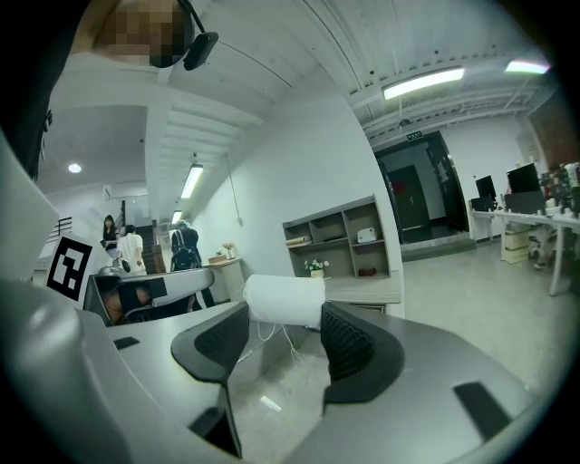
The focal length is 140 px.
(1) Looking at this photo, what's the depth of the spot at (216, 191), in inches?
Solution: 96.1 inches
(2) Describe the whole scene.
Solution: A gripper's two dark fingers hold a white roll with loose strands hanging below it. Behind it are a grey shelf unit, white walls and an open dark doorway, with desks and monitors on the right. Several people are on the left, and long ceiling lights brighten the room.
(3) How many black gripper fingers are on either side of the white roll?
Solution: Two
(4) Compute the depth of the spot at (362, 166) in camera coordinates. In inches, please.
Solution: 36.4 inches
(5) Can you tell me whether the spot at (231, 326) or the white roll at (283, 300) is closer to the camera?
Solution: the spot at (231, 326)
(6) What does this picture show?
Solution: A gripper with dark ridged fingers holds a white roll in a bright indoor room, with shelves, desks and people in the background.
